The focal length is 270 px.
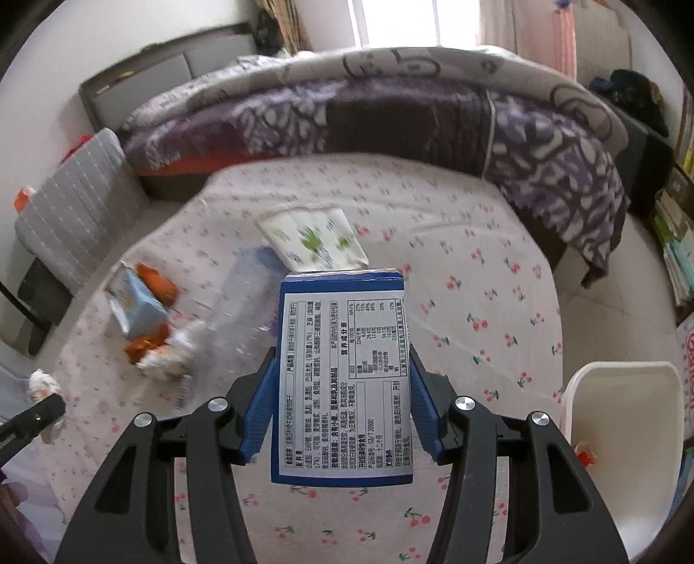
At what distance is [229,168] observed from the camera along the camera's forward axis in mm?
454

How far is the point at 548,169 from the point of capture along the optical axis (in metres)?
0.273

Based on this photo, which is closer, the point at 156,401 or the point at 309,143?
the point at 156,401

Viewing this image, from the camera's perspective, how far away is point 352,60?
1.391 feet

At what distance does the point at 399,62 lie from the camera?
38.5cm

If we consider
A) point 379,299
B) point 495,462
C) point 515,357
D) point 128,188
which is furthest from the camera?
point 128,188

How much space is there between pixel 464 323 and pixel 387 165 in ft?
0.850

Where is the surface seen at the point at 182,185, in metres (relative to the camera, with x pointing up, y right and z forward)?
(0.403, -0.628, 0.869)

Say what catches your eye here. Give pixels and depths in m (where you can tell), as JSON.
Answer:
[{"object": "flattened paper cup", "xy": [315, 237], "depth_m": 0.222}, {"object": "blue box", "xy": [342, 378], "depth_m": 0.102}, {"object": "white bin", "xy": [625, 430]}]

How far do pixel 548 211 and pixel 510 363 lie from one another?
281 millimetres

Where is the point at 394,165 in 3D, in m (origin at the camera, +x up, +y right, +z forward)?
(0.174, 0.076, 0.350)

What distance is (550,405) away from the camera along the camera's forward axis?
0.136 metres

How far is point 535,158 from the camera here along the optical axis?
0.908ft

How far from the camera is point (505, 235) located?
0.240m

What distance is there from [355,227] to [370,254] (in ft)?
0.123

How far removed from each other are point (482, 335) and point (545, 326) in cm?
6.1

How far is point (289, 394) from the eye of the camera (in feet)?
0.327

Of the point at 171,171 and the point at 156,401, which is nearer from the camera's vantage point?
the point at 156,401
